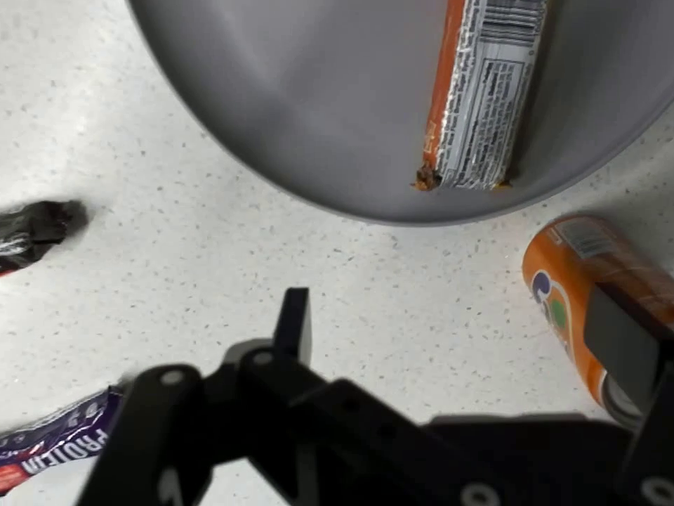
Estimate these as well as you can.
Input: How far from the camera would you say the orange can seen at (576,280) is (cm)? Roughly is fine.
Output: around 23cm
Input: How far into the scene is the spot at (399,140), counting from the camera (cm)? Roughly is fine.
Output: around 25cm
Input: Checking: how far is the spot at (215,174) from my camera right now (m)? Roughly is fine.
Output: around 0.27m
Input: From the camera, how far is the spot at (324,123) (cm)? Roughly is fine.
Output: around 25cm
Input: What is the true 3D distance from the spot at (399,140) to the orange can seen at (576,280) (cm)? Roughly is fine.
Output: around 11cm
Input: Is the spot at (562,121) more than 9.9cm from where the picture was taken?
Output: yes
